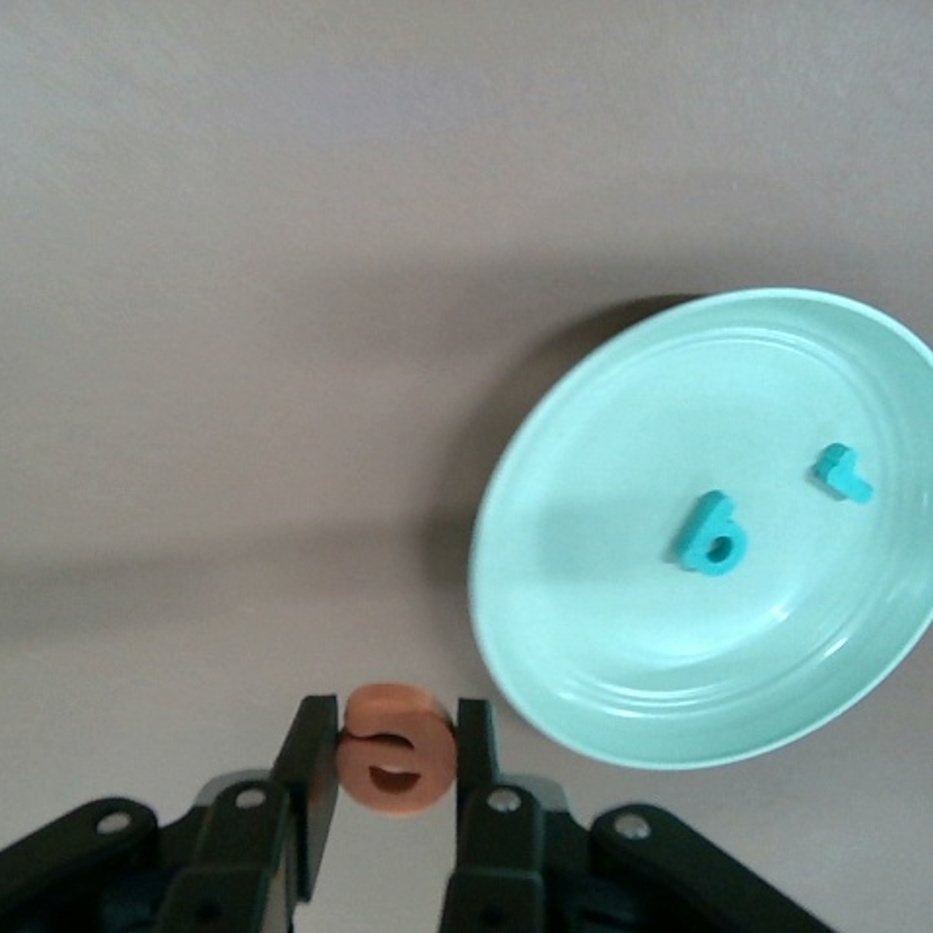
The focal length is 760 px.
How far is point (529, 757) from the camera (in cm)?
33.3
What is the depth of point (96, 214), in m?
0.23
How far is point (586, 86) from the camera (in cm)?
24.0
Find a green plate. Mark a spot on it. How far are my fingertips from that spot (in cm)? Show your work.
Where the fingertips would meet: pixel (400, 743), depth ≈ 16.4 cm
Green plate: pixel (642, 659), depth ≈ 31.9 cm
Ahead = object depth − fingertip depth = 31.9 − 16.4 = 15.5 cm
Right of the fingertips ≈ 9.3 cm
Down from the fingertips ≈ 2.1 cm
Straight-line distance = √(ahead² + right² + down²) = √(15.5² + 9.3² + 2.1²) = 18.2 cm
